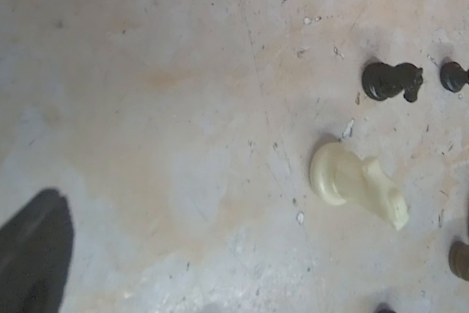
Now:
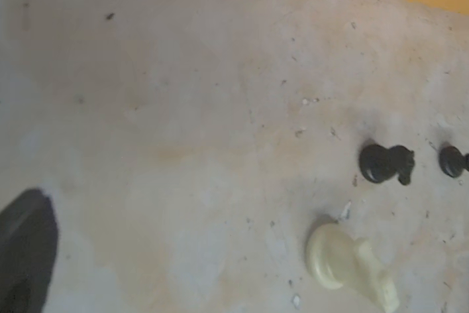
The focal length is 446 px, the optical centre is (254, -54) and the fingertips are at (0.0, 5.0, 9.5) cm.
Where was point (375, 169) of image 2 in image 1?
[379, 87]
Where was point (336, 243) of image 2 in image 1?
[343, 162]
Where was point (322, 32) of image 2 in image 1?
out of view
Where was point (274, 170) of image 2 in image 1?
[276, 92]
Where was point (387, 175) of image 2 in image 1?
[391, 93]
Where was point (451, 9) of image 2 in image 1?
out of view
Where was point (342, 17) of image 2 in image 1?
out of view
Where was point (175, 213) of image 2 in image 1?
[173, 139]
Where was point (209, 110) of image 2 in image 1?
[205, 32]
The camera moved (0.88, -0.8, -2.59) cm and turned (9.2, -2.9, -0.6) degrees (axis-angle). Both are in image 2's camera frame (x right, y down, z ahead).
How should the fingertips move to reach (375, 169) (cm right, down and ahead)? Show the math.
Same point in image 1: (379, 87)
Lens distortion: small
Corrected for the turn = (379, 87) rotated by (-9.2, 2.9, 0.6) degrees = (411, 175)
Disparity in x = 411 − 375 = 36 px
Pixels from centre = 411 − 254 = 157 px
Depth = (focal length × move right − pixels from centre × move ahead) ÷ disparity = (446 × 0.88 − 157 × (-2.59)) ÷ 36 = (392.48 − (-406.63)) ÷ 36 = 799.11 ÷ 36 = 22.2 cm
Right of the camera ≈ 6.0 cm
Down from the camera ≈ 10.4 cm
From the fingertips = (right, down, depth) − fingertips = (6.0, 10.4, 22.2) − (0.0, 5.0, 9.5) = (6.0, 5.4, 12.7) cm
Would the fingertips close on that exact spot? no
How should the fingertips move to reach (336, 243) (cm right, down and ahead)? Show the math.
Same point in image 1: (343, 162)
Lens distortion: small
Corrected for the turn = (343, 162) rotated by (-9.2, 2.9, 0.6) degrees = (374, 263)
Disparity in x = 374 − 336 = 38 px
Pixels from centre = 374 − 254 = 120 px
Depth = (focal length × move right − pixels from centre × move ahead) ÷ disparity = (446 × 0.88 − 120 × (-2.59)) ÷ 38 = (392.48 − (-310.8)) ÷ 38 = 703.28 ÷ 38 = 18.5 cm
Right of the camera ≈ 3.4 cm
Down from the camera ≈ 11.5 cm
From the fingertips = (right, down, depth) − fingertips = (3.4, 11.5, 18.5) − (0.0, 5.0, 9.5) = (3.4, 6.5, 9.0) cm
Would the fingertips close on that exact spot? no
